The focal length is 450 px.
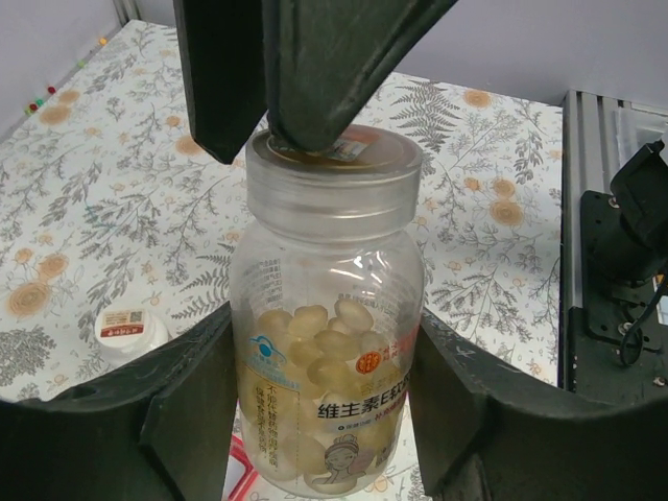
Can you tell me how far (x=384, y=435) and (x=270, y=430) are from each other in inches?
1.16

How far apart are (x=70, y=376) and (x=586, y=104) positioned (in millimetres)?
740

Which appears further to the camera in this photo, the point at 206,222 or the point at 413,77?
the point at 413,77

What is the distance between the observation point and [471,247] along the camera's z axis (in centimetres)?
50.6

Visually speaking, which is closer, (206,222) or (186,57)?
(186,57)

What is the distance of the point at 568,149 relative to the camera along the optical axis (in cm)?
60.6

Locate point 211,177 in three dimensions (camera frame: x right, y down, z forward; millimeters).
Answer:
(-151, -89, 553)

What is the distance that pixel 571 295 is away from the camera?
0.473 m

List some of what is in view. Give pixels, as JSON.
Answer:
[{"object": "clear yellowish pill bottle", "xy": [328, 252]}]

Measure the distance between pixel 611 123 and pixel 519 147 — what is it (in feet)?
0.501

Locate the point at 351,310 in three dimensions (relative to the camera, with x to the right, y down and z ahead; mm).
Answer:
(4, 13, 98)

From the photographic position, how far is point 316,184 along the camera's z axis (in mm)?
87

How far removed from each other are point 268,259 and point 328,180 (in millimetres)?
24

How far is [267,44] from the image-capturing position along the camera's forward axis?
7.8cm

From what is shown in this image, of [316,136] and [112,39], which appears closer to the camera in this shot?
[316,136]

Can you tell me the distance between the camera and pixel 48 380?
1.321ft

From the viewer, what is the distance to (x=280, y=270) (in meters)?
0.098

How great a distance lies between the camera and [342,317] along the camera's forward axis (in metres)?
0.098
